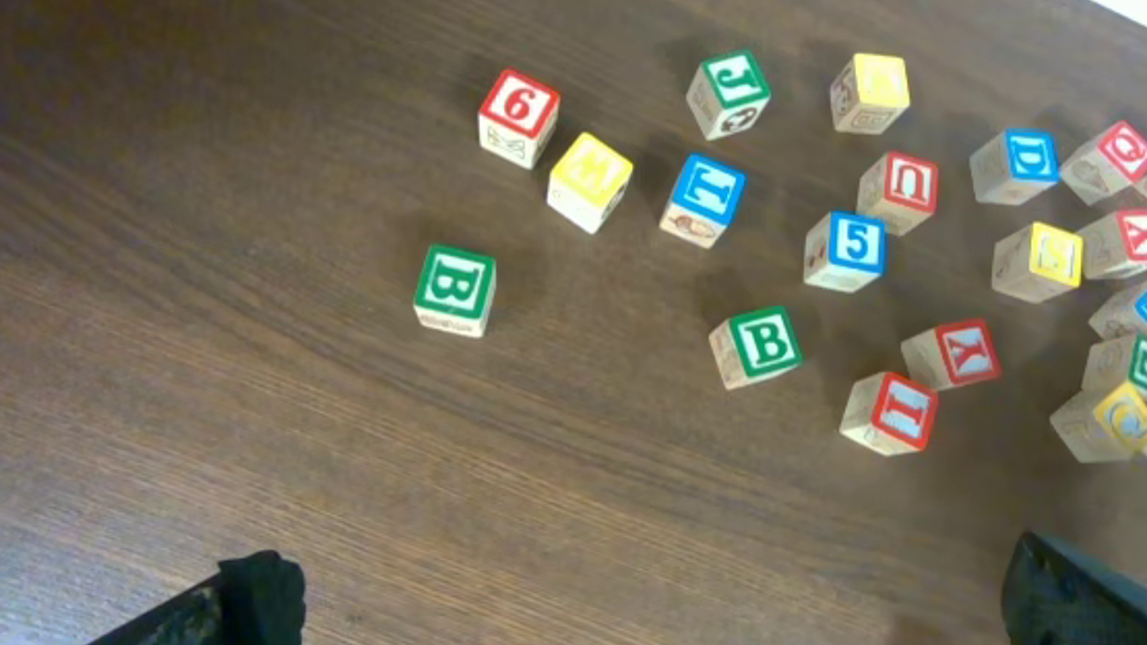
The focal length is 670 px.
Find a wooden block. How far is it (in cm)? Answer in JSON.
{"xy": [1038, 253], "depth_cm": 35.8}
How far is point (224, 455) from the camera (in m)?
0.29
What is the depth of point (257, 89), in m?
0.34
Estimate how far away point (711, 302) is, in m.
0.35
